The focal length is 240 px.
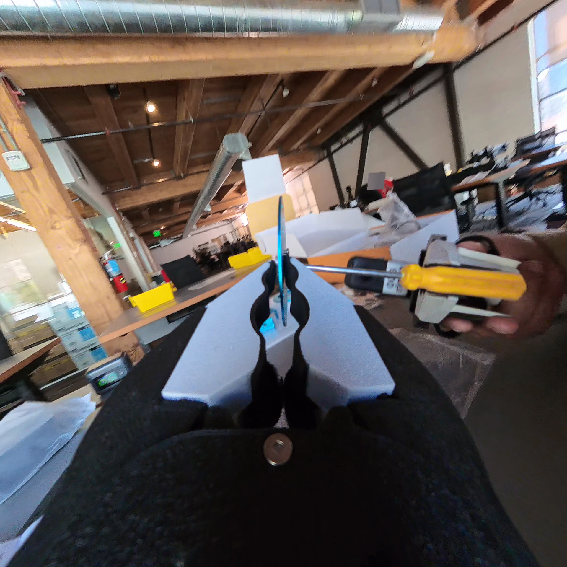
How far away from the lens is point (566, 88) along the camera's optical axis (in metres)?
3.945

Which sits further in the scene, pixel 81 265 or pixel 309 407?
pixel 81 265

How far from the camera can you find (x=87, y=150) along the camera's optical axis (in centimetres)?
447.0

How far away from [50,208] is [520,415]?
2.903 m

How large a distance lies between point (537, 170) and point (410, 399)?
2813 millimetres

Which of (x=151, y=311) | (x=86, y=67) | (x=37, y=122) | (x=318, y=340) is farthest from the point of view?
(x=37, y=122)

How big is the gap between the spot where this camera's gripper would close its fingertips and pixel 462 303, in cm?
14.8

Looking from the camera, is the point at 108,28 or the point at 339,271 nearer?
the point at 339,271

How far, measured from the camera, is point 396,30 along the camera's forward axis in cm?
309.5

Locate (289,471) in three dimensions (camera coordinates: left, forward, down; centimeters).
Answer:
(-0.1, 4.7, 3.7)

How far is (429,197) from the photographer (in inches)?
83.93

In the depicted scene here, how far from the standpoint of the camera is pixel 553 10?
3753 millimetres

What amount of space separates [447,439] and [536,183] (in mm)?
4798

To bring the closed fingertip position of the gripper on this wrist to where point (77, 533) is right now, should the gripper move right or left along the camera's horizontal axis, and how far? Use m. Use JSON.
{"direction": "left", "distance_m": 0.034}

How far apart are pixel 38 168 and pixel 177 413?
2.903m

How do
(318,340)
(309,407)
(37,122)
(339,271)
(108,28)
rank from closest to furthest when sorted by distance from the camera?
1. (318,340)
2. (339,271)
3. (309,407)
4. (108,28)
5. (37,122)

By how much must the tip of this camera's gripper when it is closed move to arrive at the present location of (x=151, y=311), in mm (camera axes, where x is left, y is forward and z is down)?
(730, 1162, 167)

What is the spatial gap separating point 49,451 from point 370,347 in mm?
510

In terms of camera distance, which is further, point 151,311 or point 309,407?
point 151,311

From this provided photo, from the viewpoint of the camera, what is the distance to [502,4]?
4030mm

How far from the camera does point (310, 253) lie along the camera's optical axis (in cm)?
81.1

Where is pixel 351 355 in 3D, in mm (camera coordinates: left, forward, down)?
(-22, 75, 23)

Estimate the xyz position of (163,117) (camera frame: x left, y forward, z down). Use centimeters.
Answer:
(217.3, 430.5, -299.6)

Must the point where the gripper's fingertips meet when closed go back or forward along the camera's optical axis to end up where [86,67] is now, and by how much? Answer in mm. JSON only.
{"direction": "forward", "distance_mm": 1921}

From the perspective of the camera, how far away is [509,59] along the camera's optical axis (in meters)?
4.294

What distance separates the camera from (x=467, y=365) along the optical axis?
0.843 feet

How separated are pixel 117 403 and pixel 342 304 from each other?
0.079 metres
